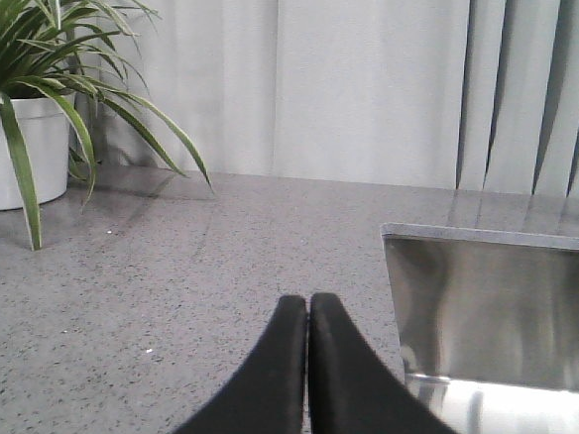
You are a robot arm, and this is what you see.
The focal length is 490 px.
1. Which has the lower depth value, the spot at (22,399) or the spot at (257,357)?
spot at (257,357)
2. Depth to the spot at (82,344), please. Give it in meters. No need to be exact. Digits only.
0.33
3. Give me the range from the camera to the spot at (267,173). Give it in meters. No need to be exact. Digits only.
0.77
